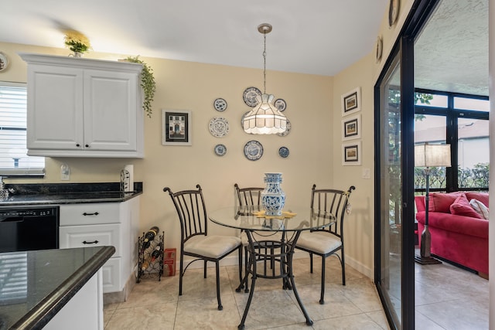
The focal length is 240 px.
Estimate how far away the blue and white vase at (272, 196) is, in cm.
214.8
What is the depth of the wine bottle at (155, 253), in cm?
265.8
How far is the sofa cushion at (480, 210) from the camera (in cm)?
299.4
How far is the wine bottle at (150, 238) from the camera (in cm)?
261.9
